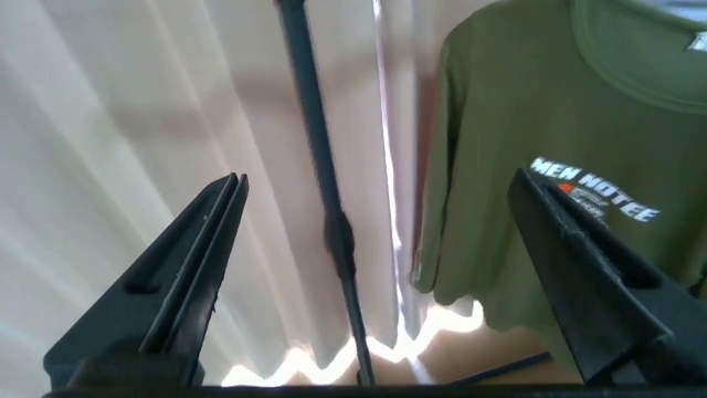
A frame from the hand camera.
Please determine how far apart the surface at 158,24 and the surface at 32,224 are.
15.3 in
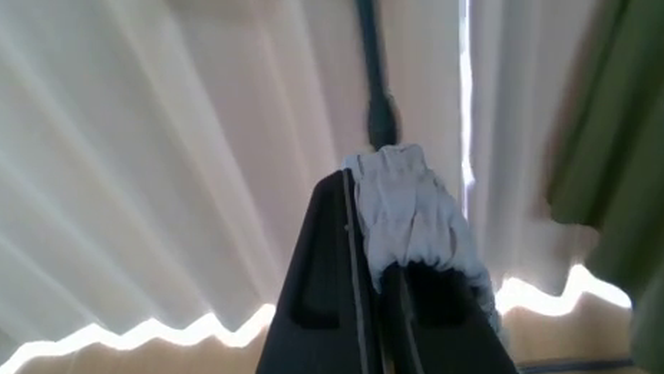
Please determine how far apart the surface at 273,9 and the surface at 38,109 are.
16.3 in
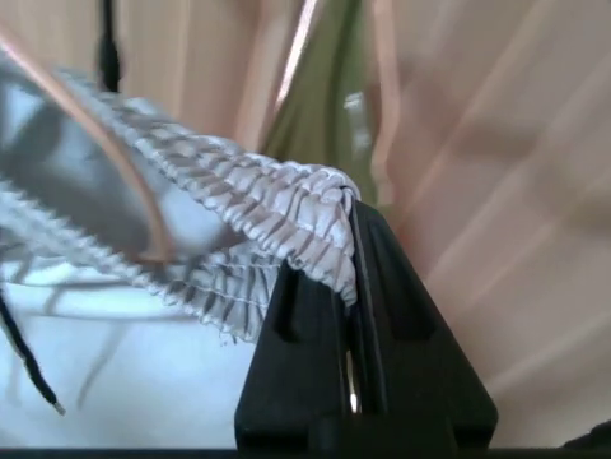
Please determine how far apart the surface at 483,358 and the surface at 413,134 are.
20.1 in
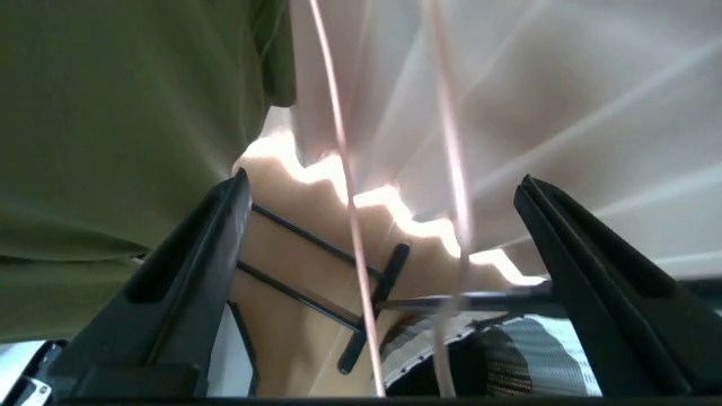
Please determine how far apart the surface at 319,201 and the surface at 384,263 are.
9.8 in
